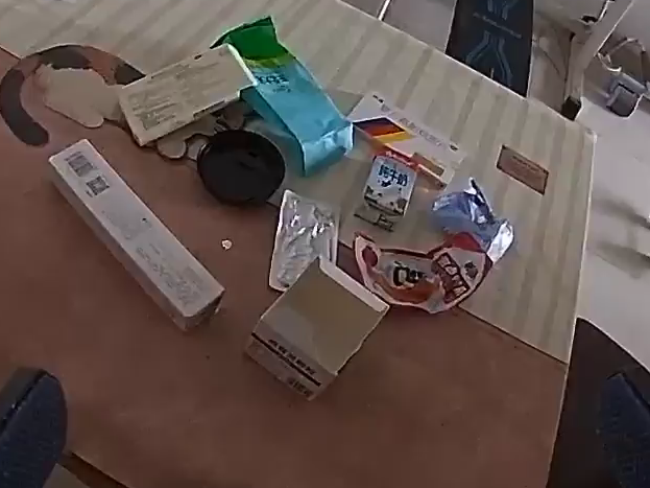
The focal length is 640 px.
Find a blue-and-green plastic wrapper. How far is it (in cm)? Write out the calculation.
Location: (288, 99)
Edges: (235, 28), (334, 161)
Apparent size = √((334 - 235)² + (161 - 28)²) = 166 px
Physical size ≈ 19.2 cm
Depth = focal length · physical size / apparent size = 640 · 19.2 / 166 = 74.0 cm
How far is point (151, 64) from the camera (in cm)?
71.7
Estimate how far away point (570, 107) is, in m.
2.231
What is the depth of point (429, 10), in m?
2.346
